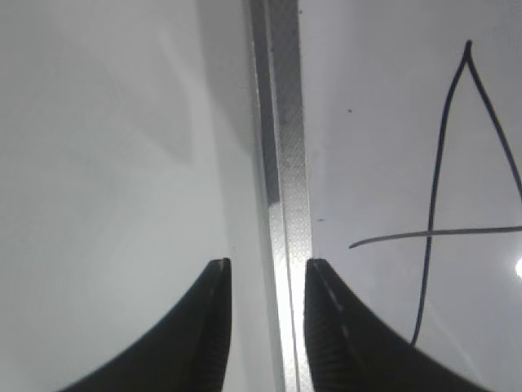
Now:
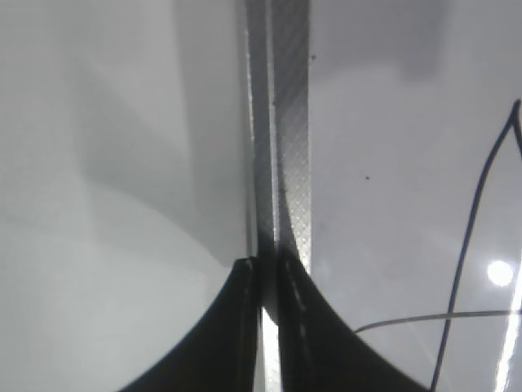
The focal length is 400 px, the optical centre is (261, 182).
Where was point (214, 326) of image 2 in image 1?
on the gripper
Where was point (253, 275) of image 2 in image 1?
on the gripper
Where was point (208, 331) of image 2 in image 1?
on the gripper
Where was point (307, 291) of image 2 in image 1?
on the gripper
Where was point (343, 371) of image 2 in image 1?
on the gripper
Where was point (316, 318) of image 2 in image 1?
on the gripper
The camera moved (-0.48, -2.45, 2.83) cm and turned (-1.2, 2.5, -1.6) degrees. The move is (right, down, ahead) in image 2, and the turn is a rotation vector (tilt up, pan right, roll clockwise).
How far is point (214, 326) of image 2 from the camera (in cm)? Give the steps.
Same point in image 1: it moves with the camera, so can't triangulate
Depth: about 8.1 cm
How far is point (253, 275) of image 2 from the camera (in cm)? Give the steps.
Same point in image 1: it moves with the camera, so can't triangulate
Depth: about 10.5 cm
